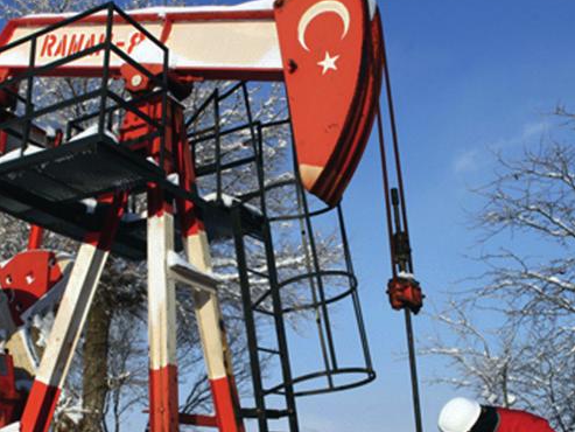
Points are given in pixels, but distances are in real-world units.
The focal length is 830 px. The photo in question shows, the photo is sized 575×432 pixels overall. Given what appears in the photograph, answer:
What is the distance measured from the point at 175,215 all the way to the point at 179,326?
1044 cm

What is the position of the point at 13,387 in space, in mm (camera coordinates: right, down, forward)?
(-2501, 1555, 7397)

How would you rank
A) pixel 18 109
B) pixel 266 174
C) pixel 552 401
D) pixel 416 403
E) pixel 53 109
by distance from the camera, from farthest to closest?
pixel 552 401 > pixel 266 174 > pixel 18 109 > pixel 53 109 > pixel 416 403

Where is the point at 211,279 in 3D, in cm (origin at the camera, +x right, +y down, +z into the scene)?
(-64, 54, 696)

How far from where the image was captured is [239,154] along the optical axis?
59.4ft

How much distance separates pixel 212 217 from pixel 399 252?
7.61 ft

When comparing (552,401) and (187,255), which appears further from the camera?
(552,401)

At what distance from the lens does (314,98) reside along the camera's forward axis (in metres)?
6.43

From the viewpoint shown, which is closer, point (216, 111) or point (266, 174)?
point (216, 111)

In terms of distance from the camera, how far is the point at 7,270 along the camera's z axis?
331 inches

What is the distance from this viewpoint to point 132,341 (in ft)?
65.7

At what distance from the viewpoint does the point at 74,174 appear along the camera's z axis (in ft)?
21.1

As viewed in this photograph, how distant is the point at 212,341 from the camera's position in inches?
272

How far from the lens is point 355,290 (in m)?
6.62

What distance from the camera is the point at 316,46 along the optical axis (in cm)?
657

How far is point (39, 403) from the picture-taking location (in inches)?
257

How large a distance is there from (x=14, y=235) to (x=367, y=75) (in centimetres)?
1171

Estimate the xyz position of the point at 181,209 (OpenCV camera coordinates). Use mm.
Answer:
(-939, -55, 7317)

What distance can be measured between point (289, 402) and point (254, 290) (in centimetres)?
1060

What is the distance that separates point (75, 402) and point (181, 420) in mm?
10207

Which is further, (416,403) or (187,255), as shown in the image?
(187,255)

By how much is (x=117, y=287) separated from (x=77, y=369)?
283 cm

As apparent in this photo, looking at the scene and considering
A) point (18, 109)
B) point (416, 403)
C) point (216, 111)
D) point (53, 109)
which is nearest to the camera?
point (416, 403)
